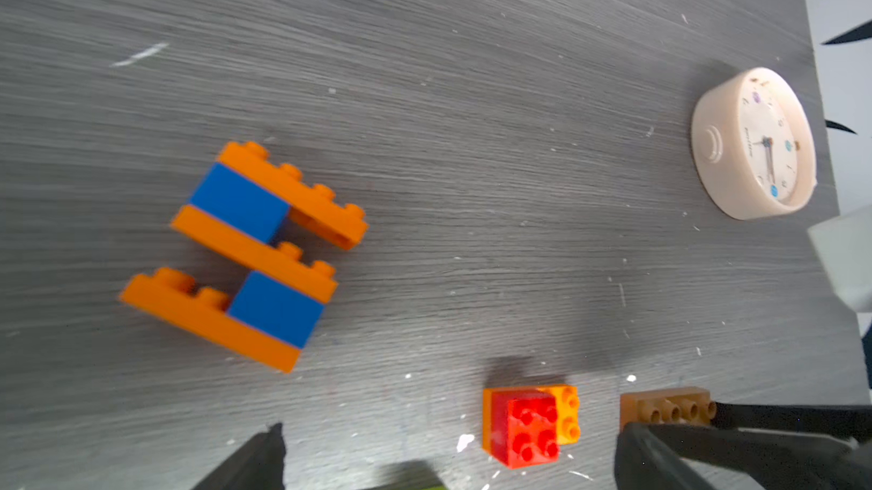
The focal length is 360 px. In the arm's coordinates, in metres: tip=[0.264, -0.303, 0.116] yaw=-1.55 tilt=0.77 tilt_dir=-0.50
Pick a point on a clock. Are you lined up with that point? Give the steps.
Clock: at (756, 141)
Where the gripper would land, going straight down: (356, 392)
Offset right in the picture ~ 0.345 m
Offset up in the picture ~ 0.180 m
Picture right, in the arm's axes = (cos(yaw), sin(yaw)) = (cos(-1.55), sin(-1.55)) = (0.021, -1.000)
Picture up, in the arm's axes = (-sin(yaw), cos(yaw)) = (1.000, 0.021)
Move = offset right * picture right + offset up * picture up = 0.345 * (0.021, -1.000) + 0.180 * (1.000, 0.021) = (0.187, -0.341) m
Goal = tip + move = (0.264, -0.303) + (0.187, -0.341) = (0.451, -0.644) m
Length of the move = sqrt(0.187**2 + (-0.341)**2) = 0.389 m
Lined up (within 0.02 m)? 0.389 >= 0.02, so no
